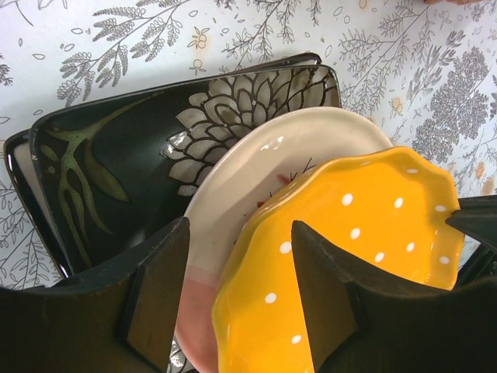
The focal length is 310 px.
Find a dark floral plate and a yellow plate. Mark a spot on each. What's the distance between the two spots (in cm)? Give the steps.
Dark floral plate: pixel (123, 161), depth ≈ 17.1 cm
Yellow plate: pixel (382, 205), depth ≈ 20.2 cm
Gap in the image plane ≈ 16.3 cm
Depth gap = 20.2 - 17.1 = 3.1 cm
Distance = √(gap in the image plane² + depth gap²) = √(16.3² + 3.1²) = 16.6 cm
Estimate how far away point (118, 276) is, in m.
0.08
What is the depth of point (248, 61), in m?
0.22
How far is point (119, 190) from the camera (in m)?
0.17
